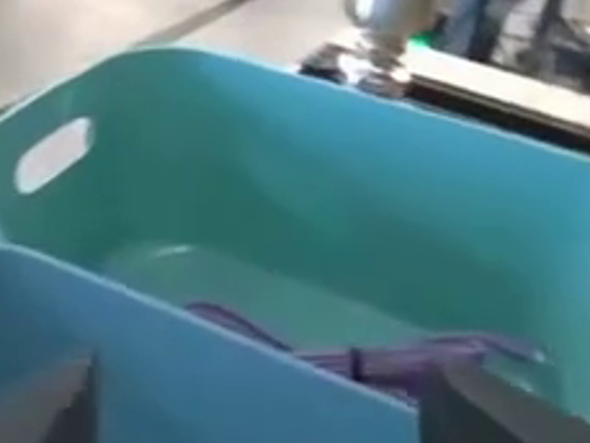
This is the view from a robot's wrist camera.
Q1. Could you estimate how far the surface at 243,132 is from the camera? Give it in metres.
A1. About 0.450 m

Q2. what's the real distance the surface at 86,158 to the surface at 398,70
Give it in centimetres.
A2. About 24.9 cm

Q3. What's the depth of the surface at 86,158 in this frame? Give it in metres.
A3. About 0.420 m

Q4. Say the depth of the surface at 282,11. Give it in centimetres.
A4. About 366.9 cm

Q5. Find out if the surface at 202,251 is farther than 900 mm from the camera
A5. No

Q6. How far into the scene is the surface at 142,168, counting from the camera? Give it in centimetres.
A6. About 45.4 cm

